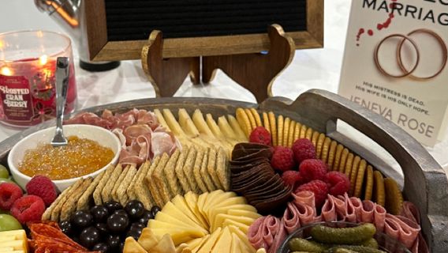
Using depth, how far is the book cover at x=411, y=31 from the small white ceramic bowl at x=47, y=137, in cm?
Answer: ~36.9 cm
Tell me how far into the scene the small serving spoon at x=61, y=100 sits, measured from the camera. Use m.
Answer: About 0.782 m from the camera.
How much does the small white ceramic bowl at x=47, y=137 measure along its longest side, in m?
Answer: Around 0.107 m, longest side.
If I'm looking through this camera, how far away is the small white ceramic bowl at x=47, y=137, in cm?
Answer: Roughly 76.4 cm.
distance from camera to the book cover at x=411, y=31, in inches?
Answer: That's 31.2 in.
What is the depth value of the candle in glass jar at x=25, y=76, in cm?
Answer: About 81.0 cm from the camera.
